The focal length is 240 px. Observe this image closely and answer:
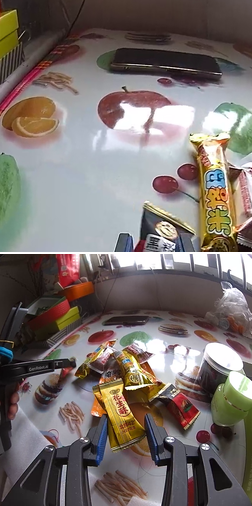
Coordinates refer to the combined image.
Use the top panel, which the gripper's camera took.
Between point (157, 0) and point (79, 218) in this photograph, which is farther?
point (157, 0)

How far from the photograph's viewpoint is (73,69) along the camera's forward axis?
346 millimetres

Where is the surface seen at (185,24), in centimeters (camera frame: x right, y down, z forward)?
(12.6, -23.9, 50.8)

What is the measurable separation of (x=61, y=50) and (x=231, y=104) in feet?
0.996

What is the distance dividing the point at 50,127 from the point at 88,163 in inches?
2.67

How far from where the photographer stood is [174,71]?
33.5 centimetres

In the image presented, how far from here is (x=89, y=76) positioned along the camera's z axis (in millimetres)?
329

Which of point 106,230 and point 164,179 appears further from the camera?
point 164,179

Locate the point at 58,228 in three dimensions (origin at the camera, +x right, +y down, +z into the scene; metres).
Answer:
(-0.049, 0.070, 0.155)

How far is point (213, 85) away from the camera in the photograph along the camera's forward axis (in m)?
0.320

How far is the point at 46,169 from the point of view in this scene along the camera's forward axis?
0.649 ft

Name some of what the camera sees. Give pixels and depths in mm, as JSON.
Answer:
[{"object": "fruit-printed tabletop", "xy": [75, 168], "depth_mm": 199}]

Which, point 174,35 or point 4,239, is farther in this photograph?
point 174,35

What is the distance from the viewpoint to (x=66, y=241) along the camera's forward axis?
0.485 ft

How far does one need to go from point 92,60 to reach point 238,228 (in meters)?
0.317

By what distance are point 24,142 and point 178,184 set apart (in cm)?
15.2

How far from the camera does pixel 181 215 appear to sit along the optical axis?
6.47 inches

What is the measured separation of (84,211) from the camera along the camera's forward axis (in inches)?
6.56
